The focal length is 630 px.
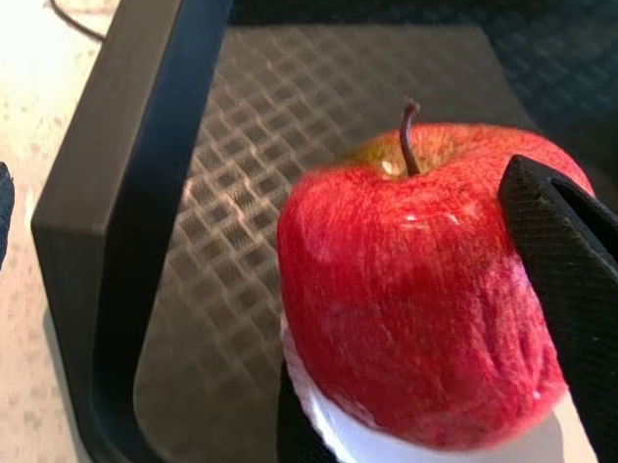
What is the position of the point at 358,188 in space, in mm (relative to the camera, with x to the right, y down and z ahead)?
(11, -10, 153)

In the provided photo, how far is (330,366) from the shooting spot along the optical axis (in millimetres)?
153

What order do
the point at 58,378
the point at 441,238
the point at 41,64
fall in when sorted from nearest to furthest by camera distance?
the point at 441,238 < the point at 58,378 < the point at 41,64

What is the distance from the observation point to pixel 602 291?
0.321 ft

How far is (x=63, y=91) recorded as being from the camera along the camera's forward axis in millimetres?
260

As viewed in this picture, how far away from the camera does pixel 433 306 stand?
0.139 meters

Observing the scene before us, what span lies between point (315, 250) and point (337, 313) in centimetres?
1.5

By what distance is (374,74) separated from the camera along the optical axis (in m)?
0.270

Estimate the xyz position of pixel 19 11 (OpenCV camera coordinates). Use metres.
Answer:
(-0.140, -0.107, 0.283)

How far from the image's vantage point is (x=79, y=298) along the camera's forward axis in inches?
7.10

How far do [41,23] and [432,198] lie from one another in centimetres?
22.4

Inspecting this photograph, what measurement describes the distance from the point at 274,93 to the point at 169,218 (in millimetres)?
74

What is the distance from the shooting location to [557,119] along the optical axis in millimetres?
268

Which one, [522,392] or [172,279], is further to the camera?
[172,279]

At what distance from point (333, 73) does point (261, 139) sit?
0.151ft

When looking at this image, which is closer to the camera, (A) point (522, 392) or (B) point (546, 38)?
(A) point (522, 392)

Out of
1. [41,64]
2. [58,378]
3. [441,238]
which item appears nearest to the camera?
[441,238]

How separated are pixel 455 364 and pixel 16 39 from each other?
9.59 inches

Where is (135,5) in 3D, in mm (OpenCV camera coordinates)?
(-69, -90, 240)

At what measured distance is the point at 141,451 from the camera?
18.4cm

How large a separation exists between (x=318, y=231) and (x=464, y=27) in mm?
178

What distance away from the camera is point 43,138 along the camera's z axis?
0.245 meters

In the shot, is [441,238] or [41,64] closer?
[441,238]
